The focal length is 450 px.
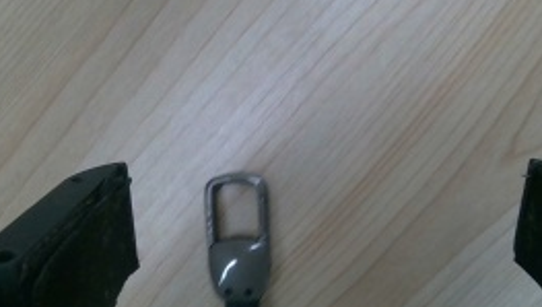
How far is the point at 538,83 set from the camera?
141 millimetres

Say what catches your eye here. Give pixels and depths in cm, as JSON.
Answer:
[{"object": "small grey metal clip", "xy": [238, 240], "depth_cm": 15.2}]

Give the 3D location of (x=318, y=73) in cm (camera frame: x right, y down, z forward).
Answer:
(1.6, -2.7, 15.1)

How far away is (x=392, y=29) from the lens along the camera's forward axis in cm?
14.7

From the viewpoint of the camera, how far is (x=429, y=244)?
14.9 cm

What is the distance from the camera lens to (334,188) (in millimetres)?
152

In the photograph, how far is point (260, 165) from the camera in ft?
0.508

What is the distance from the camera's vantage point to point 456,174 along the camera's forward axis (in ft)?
0.480

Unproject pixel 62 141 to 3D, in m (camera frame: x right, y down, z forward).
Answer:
(-0.076, -0.004, 0.164)

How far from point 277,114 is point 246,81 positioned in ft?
0.051

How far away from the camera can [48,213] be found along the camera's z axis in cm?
7.3

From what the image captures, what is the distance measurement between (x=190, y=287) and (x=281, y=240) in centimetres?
3.7

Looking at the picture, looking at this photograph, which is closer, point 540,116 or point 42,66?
point 540,116

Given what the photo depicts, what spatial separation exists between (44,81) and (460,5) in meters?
0.147

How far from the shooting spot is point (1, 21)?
0.539ft

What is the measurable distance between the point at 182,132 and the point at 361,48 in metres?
0.068
